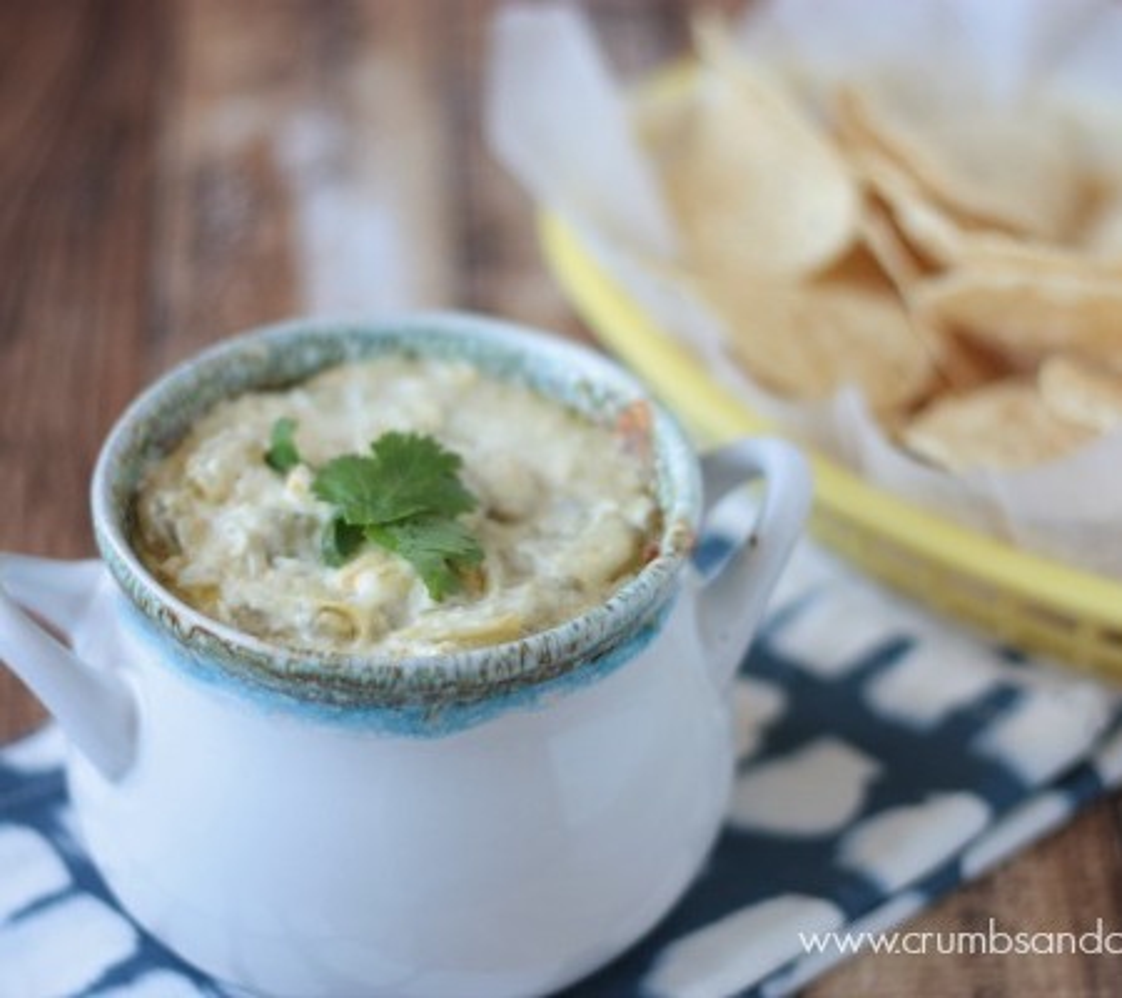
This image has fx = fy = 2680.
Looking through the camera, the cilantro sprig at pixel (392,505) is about 0.436 m away.
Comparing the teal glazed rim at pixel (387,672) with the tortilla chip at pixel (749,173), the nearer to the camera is the teal glazed rim.
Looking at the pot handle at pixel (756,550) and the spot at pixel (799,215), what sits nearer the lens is the pot handle at pixel (756,550).
